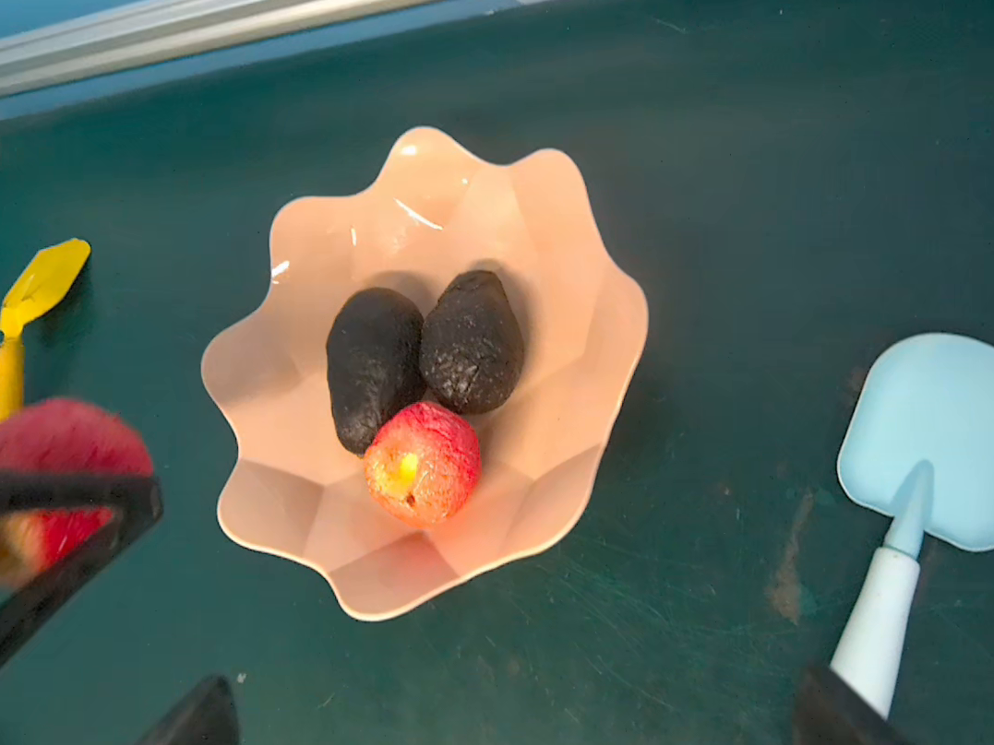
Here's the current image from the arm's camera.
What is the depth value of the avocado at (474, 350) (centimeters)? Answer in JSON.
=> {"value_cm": 33.1}
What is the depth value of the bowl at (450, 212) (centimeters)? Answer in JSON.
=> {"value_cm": 37.5}
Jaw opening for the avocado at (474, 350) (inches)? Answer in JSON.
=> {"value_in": 2.2}
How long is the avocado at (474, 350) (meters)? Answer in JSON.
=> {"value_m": 0.080}
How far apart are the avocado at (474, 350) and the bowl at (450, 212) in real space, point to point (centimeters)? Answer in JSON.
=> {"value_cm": 9.3}
